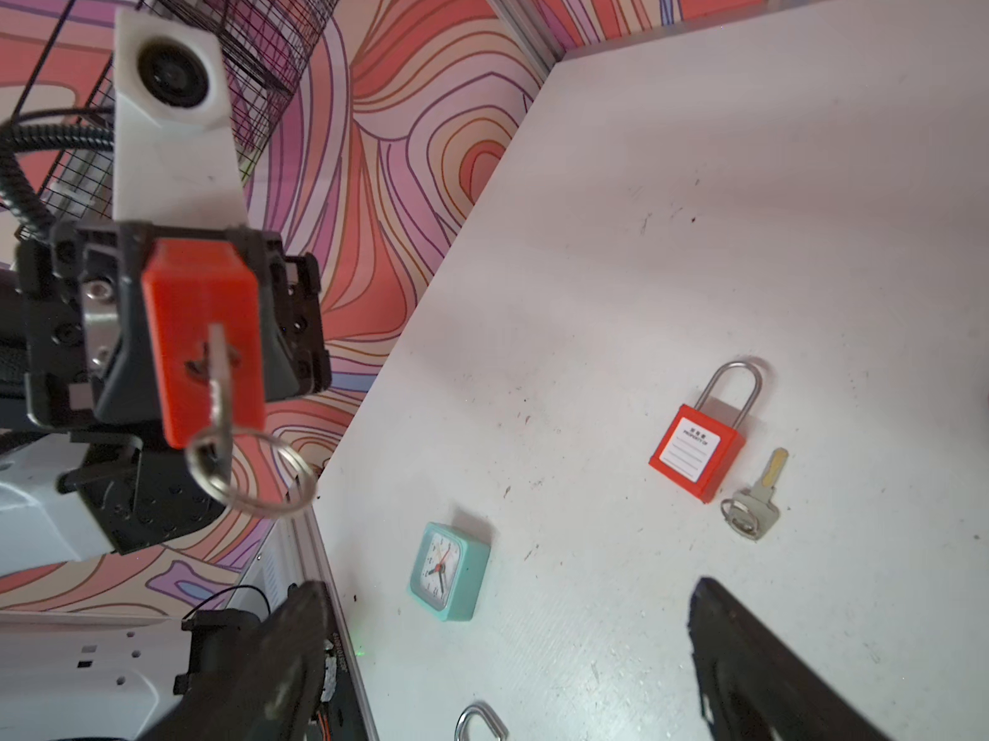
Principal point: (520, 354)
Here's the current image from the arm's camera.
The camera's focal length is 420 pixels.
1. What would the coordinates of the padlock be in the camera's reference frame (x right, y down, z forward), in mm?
124, 51, 265
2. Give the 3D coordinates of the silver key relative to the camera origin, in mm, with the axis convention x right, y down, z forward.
145, 83, 246
